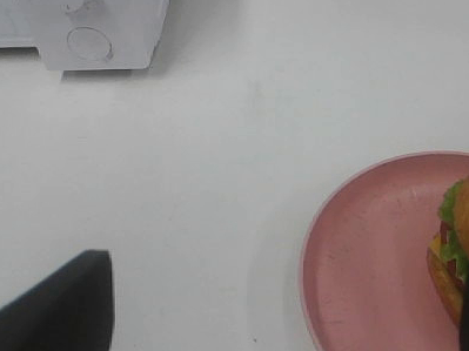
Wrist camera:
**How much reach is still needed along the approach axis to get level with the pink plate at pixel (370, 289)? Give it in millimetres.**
Around 220 millimetres.

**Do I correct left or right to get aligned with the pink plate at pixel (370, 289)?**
Right.

